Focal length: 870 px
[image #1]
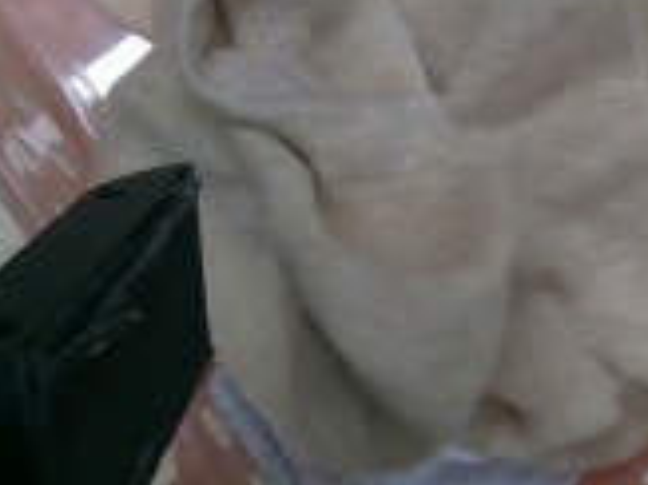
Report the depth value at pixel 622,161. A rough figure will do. ~16 cm
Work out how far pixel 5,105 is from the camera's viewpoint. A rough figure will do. ~17 cm
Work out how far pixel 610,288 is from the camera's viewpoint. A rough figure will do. ~16 cm
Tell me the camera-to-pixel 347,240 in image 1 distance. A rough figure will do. ~14 cm
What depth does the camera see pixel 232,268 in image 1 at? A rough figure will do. ~14 cm
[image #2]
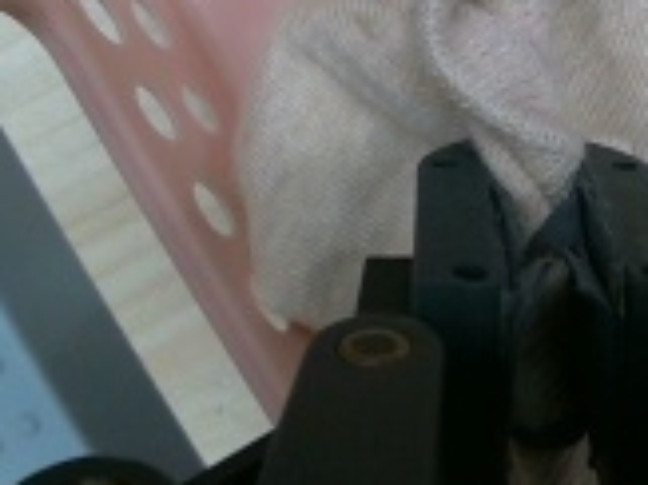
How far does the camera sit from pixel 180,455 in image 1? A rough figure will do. ~14 cm
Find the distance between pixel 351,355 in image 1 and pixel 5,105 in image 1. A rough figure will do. ~9 cm
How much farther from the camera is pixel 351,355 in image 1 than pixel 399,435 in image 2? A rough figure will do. 7 cm
